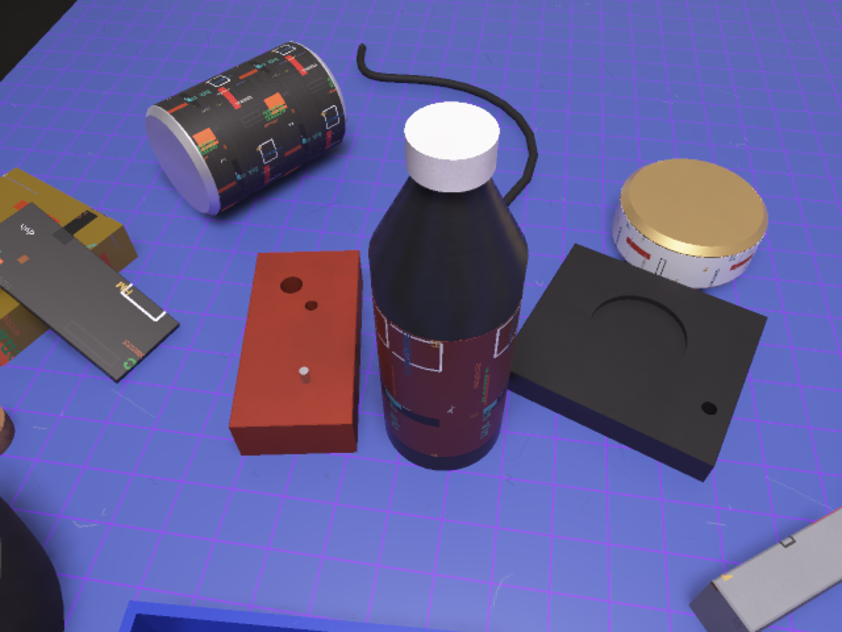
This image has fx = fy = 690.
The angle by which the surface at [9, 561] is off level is 89 deg.
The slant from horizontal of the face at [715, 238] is 0 deg.
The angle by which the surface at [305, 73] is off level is 30 deg.
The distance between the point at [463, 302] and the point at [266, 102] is 0.24 m.
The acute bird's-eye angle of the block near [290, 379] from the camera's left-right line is 88 deg.
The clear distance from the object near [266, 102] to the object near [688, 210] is 0.18 m.
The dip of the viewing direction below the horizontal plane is 51 deg.
